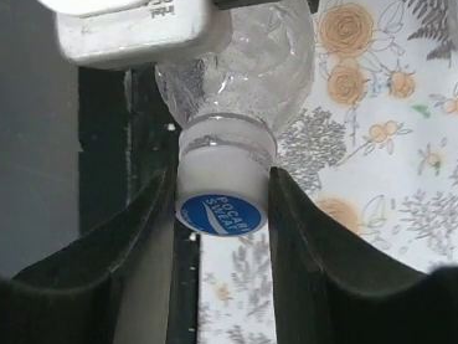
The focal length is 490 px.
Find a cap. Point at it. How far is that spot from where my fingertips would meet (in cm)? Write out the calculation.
Where the fingertips would meet: at (224, 180), depth ~ 14.9 cm
Cap: at (226, 152), depth ~ 14.1 cm
Ahead = object depth - fingertip depth = 14.1 - 14.9 = -0.8 cm
Right of the fingertips ~ 0.1 cm
Down from the fingertips ~ -0.9 cm
Total distance = sqrt(ahead**2 + right**2 + down**2) = sqrt((-0.8)**2 + 0.1**2 + (-0.9)**2) = 1.2 cm
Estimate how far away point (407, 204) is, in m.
0.351
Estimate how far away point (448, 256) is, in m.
0.343
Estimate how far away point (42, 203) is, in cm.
47.1
